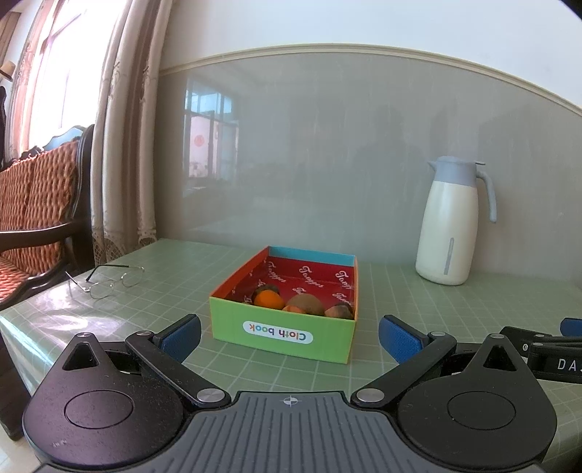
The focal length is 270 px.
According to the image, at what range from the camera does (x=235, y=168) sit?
68.6 centimetres

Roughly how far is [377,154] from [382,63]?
0.246 metres

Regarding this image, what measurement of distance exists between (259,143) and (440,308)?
56.0 centimetres

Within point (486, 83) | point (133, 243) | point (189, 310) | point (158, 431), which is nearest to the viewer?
point (158, 431)

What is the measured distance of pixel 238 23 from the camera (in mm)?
585

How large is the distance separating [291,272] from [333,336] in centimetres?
25.0

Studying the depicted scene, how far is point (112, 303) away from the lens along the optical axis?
0.354 m

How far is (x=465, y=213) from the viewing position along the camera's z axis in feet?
1.511

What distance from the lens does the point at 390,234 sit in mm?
629

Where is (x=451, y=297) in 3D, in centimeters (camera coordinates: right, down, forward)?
(30.4, 8.7, 44.8)

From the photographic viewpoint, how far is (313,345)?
279mm

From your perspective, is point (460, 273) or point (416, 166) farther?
point (416, 166)

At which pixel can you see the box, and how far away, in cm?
(282, 329), 28.1 cm

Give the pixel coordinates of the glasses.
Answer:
(109, 280)

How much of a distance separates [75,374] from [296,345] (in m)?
0.248

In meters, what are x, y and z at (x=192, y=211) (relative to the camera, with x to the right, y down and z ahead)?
(-0.283, -0.114, 0.746)

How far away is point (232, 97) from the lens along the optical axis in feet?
2.102

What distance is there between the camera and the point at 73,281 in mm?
395

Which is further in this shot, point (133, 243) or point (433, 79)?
point (133, 243)
